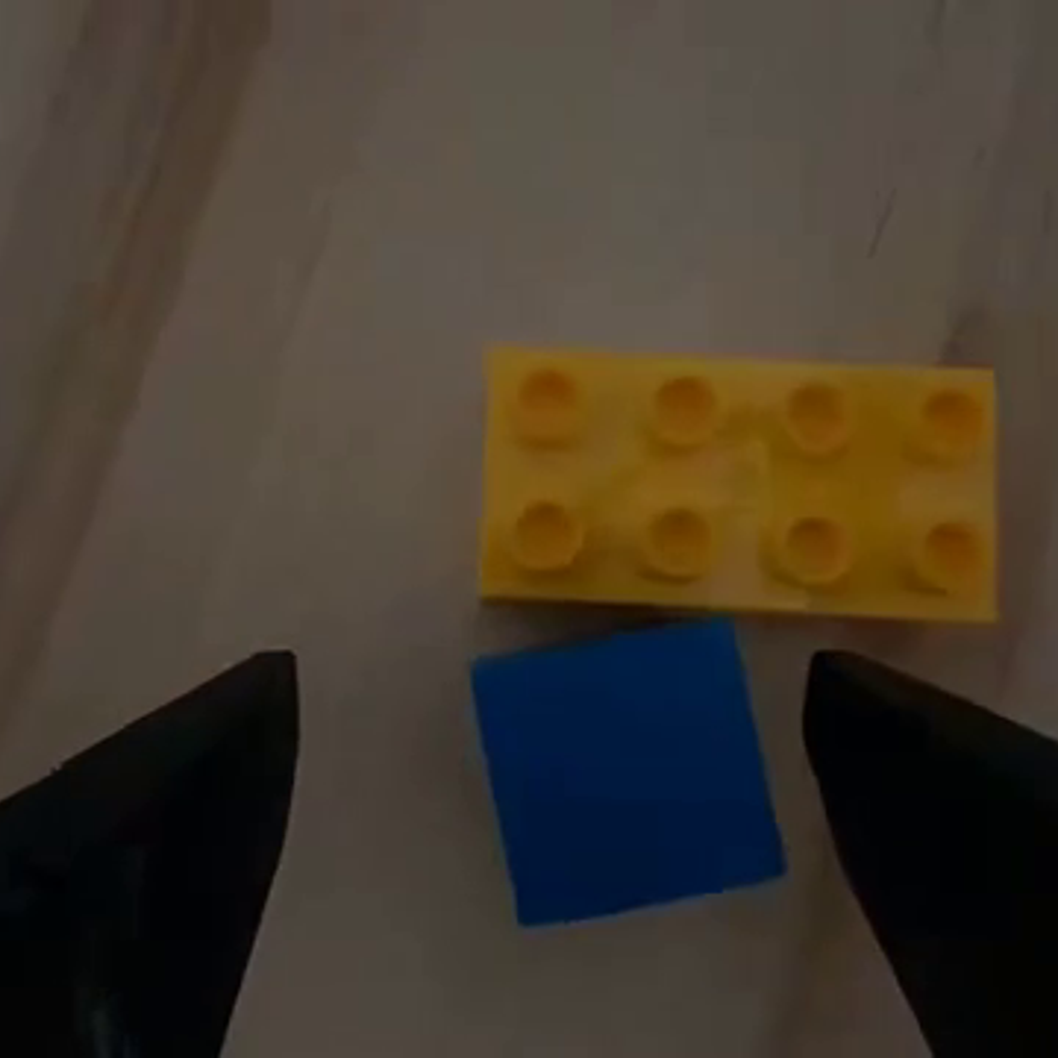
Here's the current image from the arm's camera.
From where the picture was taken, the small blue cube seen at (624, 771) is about 104 mm away.
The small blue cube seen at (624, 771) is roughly 30 mm across.
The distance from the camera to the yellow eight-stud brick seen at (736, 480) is 117 mm.
